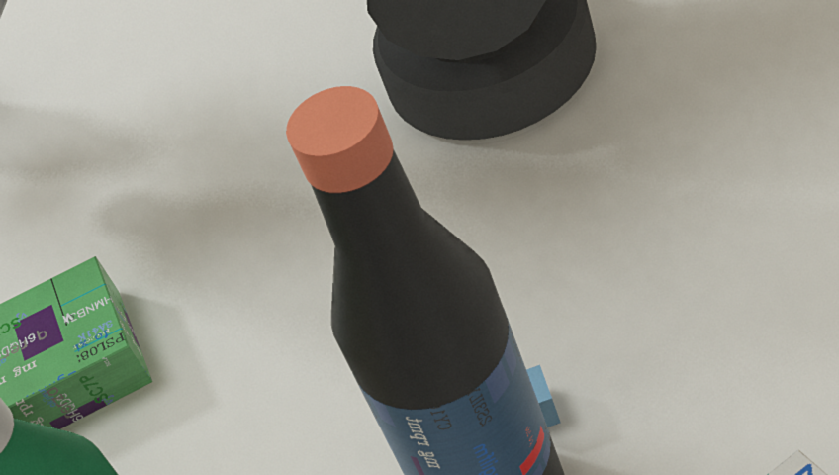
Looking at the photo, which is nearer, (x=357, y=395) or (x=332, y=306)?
(x=332, y=306)

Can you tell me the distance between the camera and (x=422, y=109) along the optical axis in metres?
0.782

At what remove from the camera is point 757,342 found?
66.4 centimetres

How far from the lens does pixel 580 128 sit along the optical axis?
77.6cm

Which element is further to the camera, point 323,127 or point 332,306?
point 332,306

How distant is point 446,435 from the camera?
556mm

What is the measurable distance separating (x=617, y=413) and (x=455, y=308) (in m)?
0.163

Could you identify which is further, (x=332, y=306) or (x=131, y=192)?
(x=131, y=192)

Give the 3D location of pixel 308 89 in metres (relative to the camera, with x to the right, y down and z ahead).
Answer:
(-0.061, -0.082, 0.852)

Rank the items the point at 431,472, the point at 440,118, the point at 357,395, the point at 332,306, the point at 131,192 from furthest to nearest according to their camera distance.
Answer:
the point at 131,192 → the point at 440,118 → the point at 357,395 → the point at 431,472 → the point at 332,306

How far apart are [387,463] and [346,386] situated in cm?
5.0

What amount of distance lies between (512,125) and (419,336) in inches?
10.90

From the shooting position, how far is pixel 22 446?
518mm

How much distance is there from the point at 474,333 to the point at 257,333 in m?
0.236

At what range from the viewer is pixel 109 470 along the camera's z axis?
1.797ft

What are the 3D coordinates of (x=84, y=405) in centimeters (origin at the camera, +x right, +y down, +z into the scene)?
(-15.9, 8.0, 73.3)

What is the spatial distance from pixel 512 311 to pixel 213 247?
0.560 ft

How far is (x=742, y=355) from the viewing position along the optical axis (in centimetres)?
66.2

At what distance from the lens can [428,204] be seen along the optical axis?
0.770 m

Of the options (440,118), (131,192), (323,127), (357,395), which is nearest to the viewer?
(323,127)

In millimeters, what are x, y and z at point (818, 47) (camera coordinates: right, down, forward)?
(199, -95, 769)

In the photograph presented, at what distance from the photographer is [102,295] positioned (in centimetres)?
74.6

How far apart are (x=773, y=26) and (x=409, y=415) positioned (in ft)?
1.137
